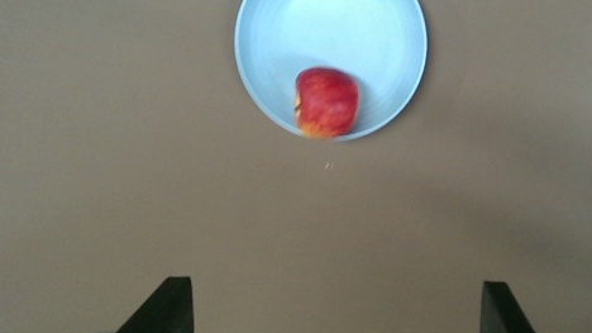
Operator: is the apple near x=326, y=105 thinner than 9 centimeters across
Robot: Yes
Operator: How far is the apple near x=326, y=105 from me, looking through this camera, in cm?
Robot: 46.9
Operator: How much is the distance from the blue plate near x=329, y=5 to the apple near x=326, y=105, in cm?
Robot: 11.7
